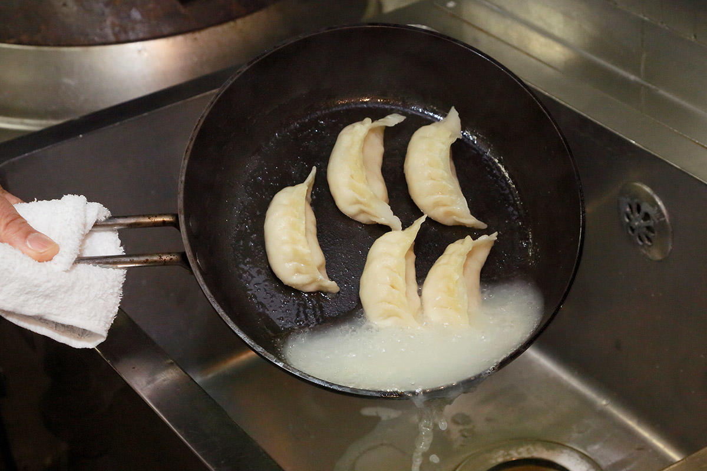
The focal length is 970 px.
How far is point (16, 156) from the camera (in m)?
0.72
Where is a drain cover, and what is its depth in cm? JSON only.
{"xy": [646, 220], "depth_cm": 73.4}
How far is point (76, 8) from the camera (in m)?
0.86
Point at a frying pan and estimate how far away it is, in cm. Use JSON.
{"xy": [303, 137], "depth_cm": 71.9}
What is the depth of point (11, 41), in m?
0.89
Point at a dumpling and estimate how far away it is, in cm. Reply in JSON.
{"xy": [296, 240], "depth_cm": 64.7}
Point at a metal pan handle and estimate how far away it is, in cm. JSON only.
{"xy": [138, 257], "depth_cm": 57.3}
